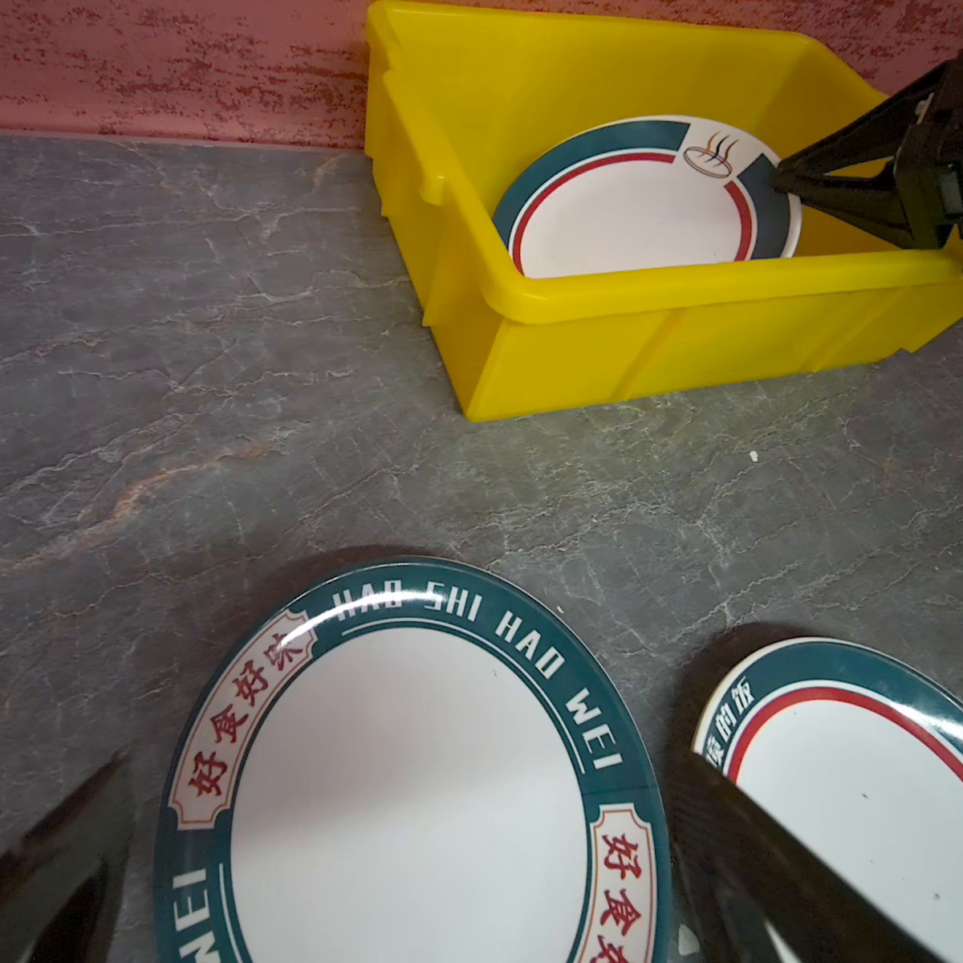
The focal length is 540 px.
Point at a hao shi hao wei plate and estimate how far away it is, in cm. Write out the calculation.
Pixel: (411, 804)
Edge pixels: (173, 760), (649, 760)
Size in pixels = 649 - 173 = 476 px
Actual size ~ 18.0 cm
Depth = focal length * actual size / size in pixels = 540 * 18.0 / 476 = 20.4 cm
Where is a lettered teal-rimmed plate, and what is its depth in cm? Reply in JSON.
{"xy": [652, 192], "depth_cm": 34.1}
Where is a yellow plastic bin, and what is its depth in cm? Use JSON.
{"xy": [485, 82], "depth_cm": 35.4}
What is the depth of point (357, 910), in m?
0.19
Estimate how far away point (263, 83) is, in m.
0.40
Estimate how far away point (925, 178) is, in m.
0.24
